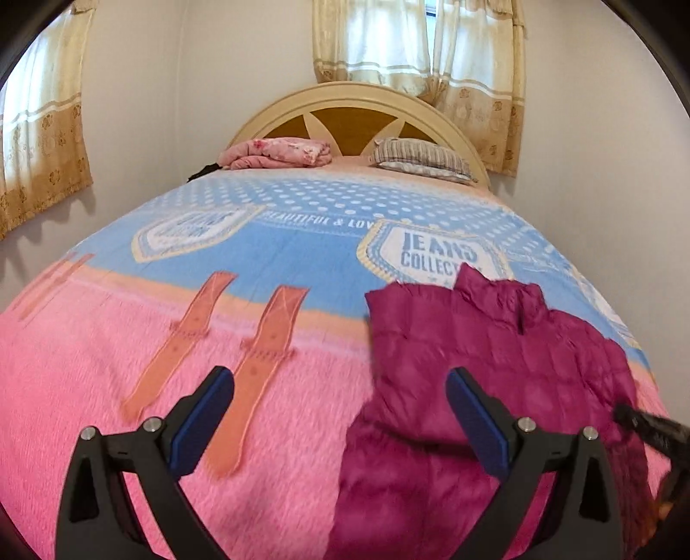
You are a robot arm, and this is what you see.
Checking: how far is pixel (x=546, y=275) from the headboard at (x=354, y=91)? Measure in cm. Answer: 148.5 centimeters
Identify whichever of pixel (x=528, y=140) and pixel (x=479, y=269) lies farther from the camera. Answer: pixel (x=528, y=140)
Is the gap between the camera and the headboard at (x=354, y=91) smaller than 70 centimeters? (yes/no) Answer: no
